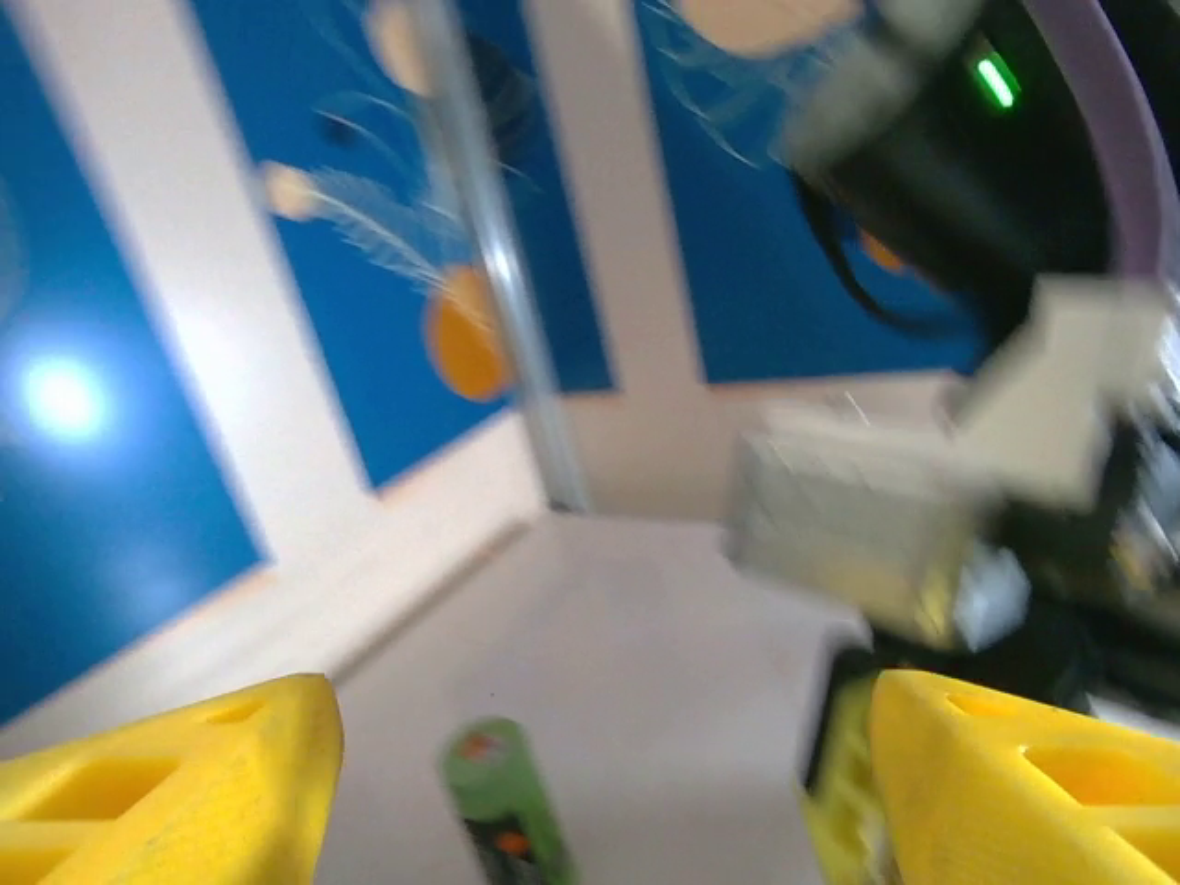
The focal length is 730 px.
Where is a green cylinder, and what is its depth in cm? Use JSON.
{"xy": [489, 773], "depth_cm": 37.3}
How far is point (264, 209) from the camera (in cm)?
66.6
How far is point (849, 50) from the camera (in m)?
0.18
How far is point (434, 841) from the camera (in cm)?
47.6
